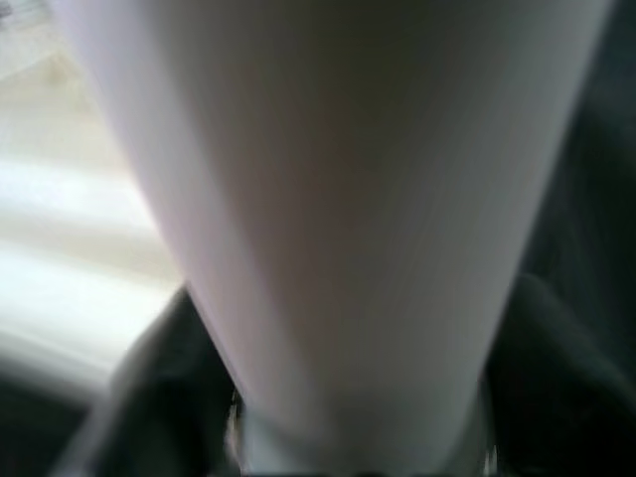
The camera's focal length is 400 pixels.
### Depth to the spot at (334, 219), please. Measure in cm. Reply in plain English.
The depth of the spot at (334, 219) is 5.2 centimeters.

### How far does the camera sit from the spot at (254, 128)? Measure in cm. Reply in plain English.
From where the picture was taken, the spot at (254, 128) is about 5.0 centimeters away.

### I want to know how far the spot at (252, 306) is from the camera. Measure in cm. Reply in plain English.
In camera coordinates, the spot at (252, 306) has a depth of 6.4 centimeters.

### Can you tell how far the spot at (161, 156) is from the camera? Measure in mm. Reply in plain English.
The spot at (161, 156) is at a depth of 62 millimeters.

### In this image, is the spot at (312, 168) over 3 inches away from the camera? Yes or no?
no

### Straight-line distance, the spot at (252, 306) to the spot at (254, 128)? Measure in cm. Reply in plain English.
The actual distance between the spot at (252, 306) and the spot at (254, 128) is close to 2.9 centimeters.

